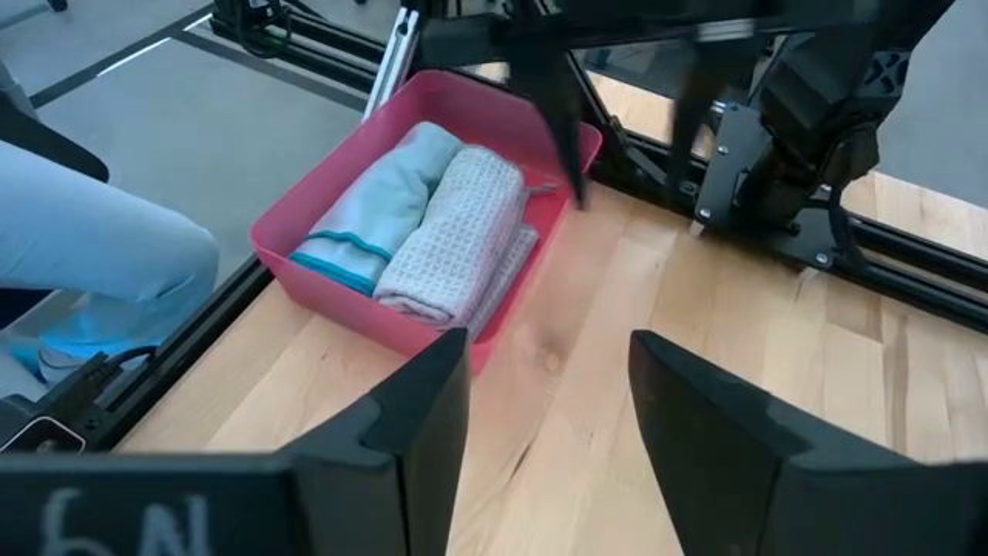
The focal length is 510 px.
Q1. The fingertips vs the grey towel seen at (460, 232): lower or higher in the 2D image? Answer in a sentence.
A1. The fingertips are lower in the 2D image.

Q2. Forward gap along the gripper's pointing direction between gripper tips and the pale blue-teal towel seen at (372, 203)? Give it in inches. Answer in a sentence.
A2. The along-axis distance from the fingertips to the pale blue-teal towel seen at (372, 203) works out to 12 inches.

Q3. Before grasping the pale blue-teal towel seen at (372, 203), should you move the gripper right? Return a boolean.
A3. false

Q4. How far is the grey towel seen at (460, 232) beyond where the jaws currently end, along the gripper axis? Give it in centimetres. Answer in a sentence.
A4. The forward offset of the grey towel seen at (460, 232) from the gripper's fingertips along the tool axis is 27 centimetres.

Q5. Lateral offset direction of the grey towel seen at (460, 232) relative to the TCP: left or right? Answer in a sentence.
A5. In the photo, the grey towel seen at (460, 232) is found to the left of the gripper.

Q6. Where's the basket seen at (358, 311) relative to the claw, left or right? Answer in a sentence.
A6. The basket seen at (358, 311) lies to the gripper's left.

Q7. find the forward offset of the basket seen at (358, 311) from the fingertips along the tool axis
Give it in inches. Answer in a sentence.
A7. Along where the gripper points, the separation between its tips and the basket seen at (358, 311) is 8 inches.

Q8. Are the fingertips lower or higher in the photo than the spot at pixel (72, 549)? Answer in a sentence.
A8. In the photo, the fingertips appear higher than the spot at pixel (72, 549).

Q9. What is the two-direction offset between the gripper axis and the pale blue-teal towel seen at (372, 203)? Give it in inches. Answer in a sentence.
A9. In the tool frame, pointing the fingers straight at the pale blue-teal towel seen at (372, 203) calls for a shift of 4 inches to the left and 1 inch down.

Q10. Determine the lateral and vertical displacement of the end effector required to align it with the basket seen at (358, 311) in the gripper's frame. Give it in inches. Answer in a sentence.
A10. The sideways and vertical offset from the gripper's axis to the basket seen at (358, 311) is 4 inches to the left and 3 inches down.

